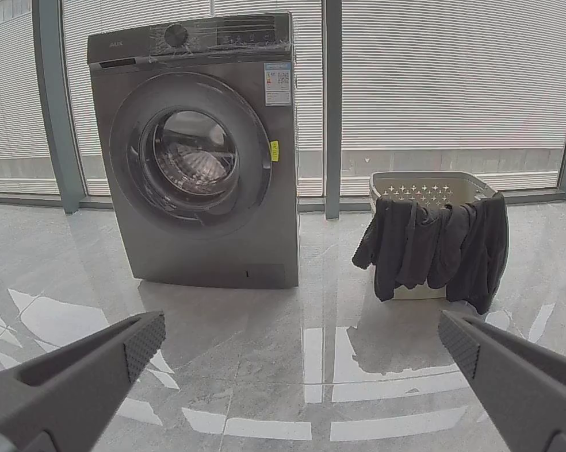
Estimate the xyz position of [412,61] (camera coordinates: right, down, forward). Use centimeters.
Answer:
(61.0, -74.8, 117.1)

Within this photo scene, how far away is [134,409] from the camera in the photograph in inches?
24.71

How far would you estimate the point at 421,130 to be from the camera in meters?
1.33

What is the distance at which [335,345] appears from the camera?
0.80 metres

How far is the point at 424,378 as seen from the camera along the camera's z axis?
2.206ft

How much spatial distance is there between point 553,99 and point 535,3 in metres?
0.54

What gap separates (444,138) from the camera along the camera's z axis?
134.6 cm

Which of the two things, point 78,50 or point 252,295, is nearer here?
point 252,295

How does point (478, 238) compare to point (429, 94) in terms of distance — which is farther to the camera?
point (429, 94)

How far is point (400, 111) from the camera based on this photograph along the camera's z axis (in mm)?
1295

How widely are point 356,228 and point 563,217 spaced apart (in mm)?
1156

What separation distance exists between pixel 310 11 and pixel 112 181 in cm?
106.8

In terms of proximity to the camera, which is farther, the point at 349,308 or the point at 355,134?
the point at 355,134

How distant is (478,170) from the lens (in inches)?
55.83

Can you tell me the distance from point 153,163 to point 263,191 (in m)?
0.34

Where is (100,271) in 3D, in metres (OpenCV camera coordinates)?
(-0.714, 0.202, 1.094)

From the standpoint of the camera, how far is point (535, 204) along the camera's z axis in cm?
138.1
